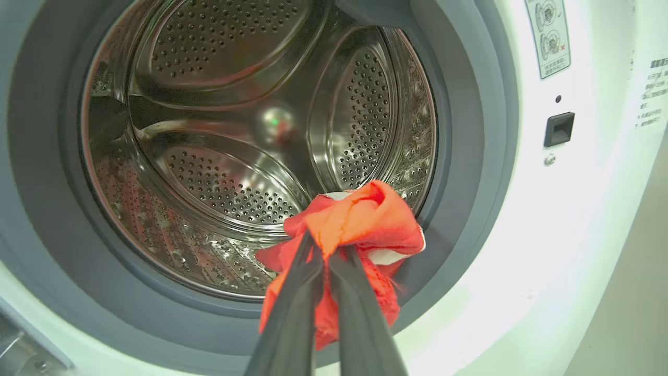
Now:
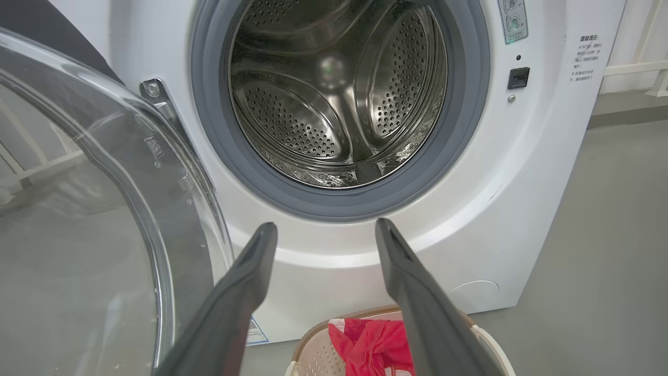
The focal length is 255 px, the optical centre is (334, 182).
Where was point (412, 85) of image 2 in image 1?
[376, 131]
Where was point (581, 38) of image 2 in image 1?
[651, 64]
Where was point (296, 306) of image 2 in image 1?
out of view
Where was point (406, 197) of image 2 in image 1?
[406, 322]
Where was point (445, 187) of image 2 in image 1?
[462, 296]
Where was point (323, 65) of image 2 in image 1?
[266, 117]
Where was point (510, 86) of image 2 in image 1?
[548, 143]
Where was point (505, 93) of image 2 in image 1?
[542, 153]
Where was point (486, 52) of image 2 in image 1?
[514, 95]
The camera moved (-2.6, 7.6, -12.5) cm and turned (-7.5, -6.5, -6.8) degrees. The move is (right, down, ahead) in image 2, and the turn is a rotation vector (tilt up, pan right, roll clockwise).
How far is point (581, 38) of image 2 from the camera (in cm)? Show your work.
Match in image 1: (651, 64)
Lens distortion: too large to triangulate
Estimated depth ≈ 23.3 cm
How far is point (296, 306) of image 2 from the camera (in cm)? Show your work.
Match in image 1: out of view, so can't triangulate
Estimated depth ≈ 42.1 cm
